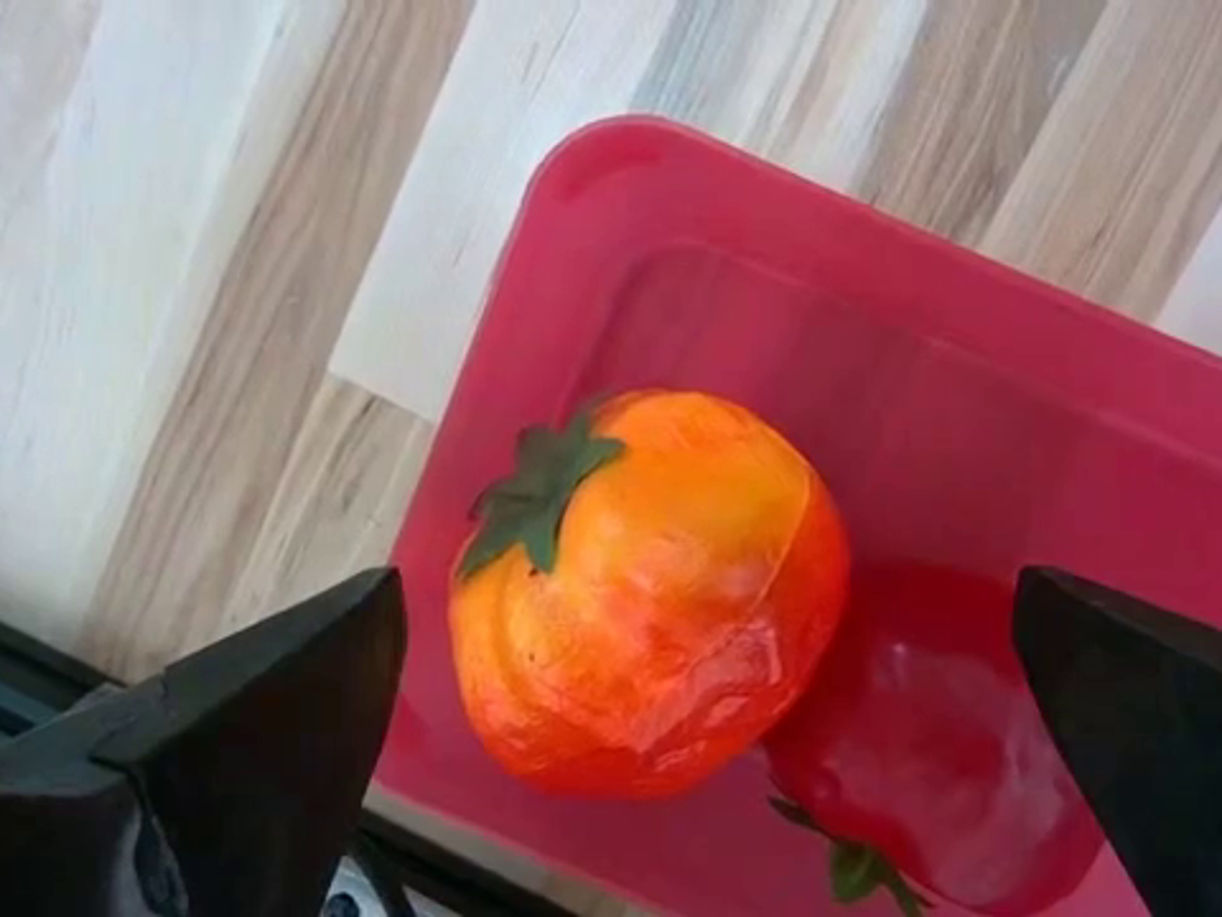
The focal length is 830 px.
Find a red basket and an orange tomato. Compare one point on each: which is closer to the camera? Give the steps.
Red basket: pixel (1083, 462), depth ≈ 19.6 cm
Orange tomato: pixel (653, 599), depth ≈ 12.5 cm
Depths: 12.5 < 19.6
Answer: orange tomato
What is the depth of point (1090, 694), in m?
0.091
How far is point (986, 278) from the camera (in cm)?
19.3
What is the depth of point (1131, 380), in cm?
19.3
